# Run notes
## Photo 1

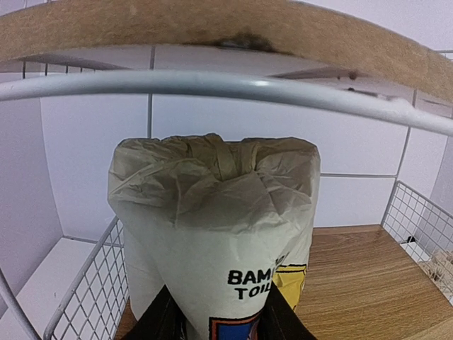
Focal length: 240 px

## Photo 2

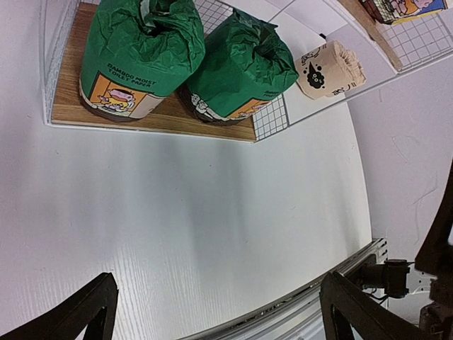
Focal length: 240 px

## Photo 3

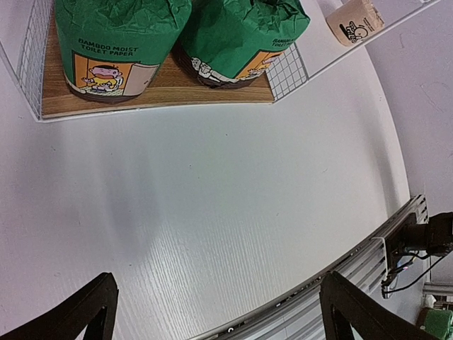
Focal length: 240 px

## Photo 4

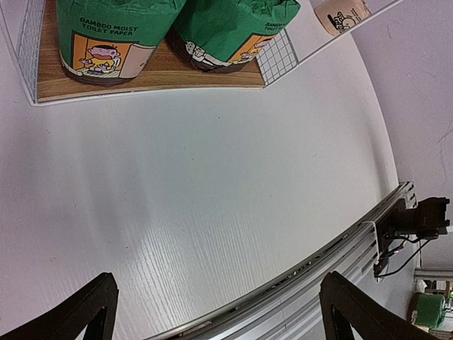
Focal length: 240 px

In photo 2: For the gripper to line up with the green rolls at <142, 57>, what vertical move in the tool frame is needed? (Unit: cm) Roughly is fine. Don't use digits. Up nine centimetres.
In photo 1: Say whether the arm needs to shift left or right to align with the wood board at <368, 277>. Right.
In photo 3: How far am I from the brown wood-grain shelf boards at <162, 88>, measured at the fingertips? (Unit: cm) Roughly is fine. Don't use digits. Twenty-two centimetres.
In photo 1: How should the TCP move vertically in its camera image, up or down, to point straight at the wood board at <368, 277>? Down.
